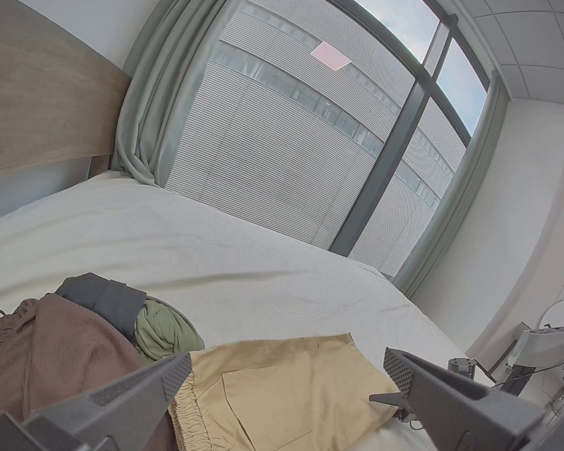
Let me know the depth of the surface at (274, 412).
21.0cm
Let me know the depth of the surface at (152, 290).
36.3cm
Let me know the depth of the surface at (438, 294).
162.5cm
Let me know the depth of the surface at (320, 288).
75.7cm
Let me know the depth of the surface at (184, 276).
45.1cm
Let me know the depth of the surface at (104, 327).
19.3cm
